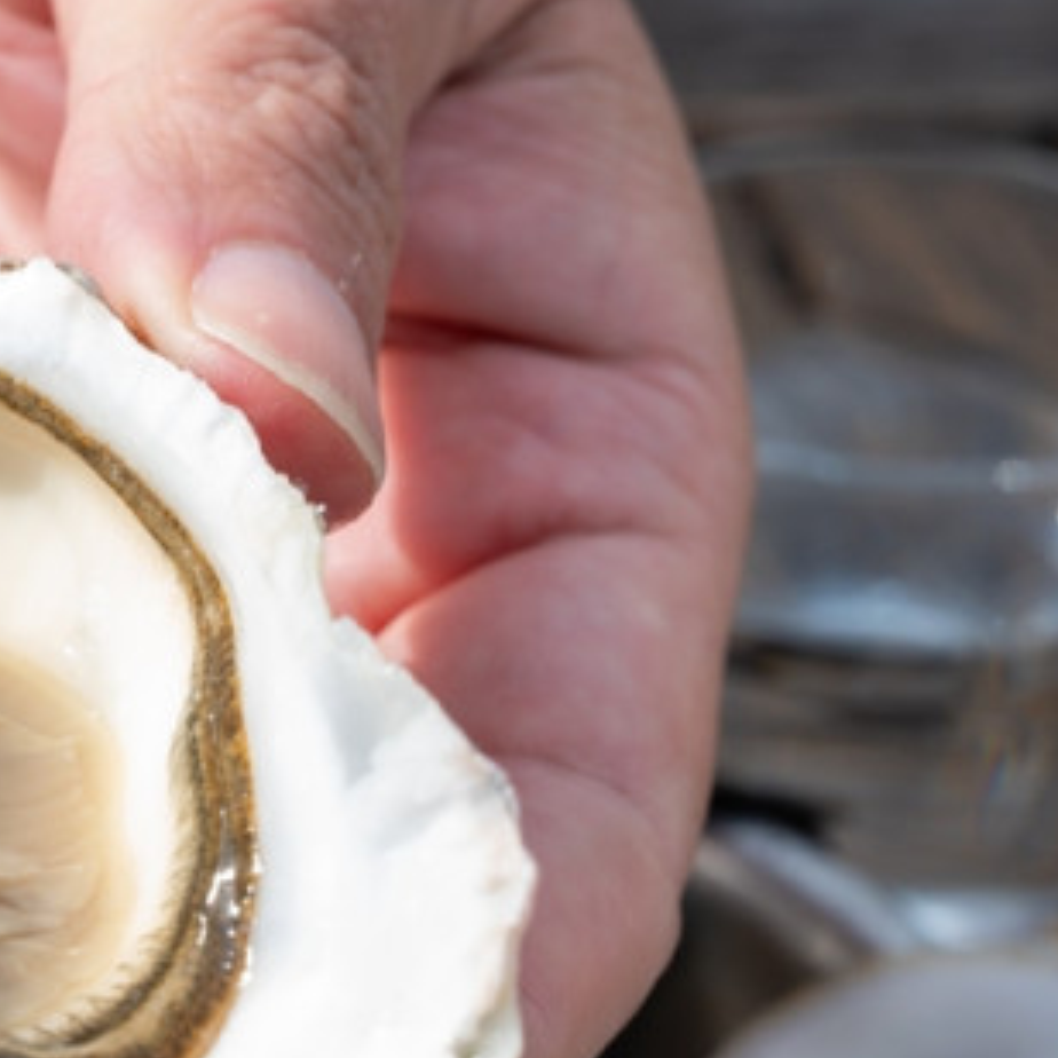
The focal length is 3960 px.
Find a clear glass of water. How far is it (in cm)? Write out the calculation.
Pixel: (977, 510)
Opposite edges: (956, 942), (997, 152)
Span in the image = sqrt((997 - 956)^2 + (942 - 152)^2) = 791 px
True span: about 8.9 cm
Depth = focal length * true span / span in the image = 3960 * 8.9 / 791 = 44.6 cm
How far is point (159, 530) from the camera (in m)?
0.306
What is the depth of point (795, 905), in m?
0.387
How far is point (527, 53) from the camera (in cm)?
38.5
